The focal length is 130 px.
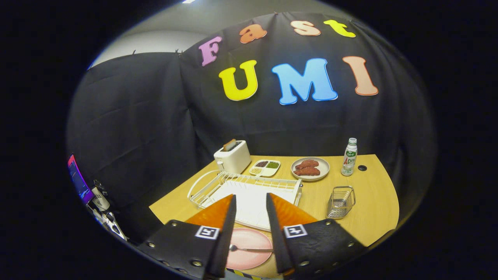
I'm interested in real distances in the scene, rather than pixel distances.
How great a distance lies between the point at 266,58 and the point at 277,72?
0.140 metres

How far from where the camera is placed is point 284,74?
2.105 feet

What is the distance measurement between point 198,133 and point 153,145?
464 millimetres

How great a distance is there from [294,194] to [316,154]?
18.61 inches

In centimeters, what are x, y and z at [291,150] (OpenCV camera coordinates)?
(25.4, 4.0, 82.1)

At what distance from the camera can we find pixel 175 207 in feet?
1.601

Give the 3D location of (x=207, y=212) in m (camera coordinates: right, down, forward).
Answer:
(-0.041, 0.070, 0.095)

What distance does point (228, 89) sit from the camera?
32.93 inches

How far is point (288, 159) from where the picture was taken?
0.792 metres

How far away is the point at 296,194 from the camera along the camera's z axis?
37.4cm

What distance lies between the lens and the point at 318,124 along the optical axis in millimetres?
674

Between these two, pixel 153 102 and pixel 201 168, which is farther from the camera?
pixel 201 168

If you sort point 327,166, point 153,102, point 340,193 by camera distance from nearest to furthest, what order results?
point 340,193 → point 327,166 → point 153,102

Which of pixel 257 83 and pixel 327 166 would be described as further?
pixel 257 83

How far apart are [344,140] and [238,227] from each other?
2.479ft

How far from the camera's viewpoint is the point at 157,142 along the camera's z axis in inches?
33.48

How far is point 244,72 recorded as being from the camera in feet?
2.423
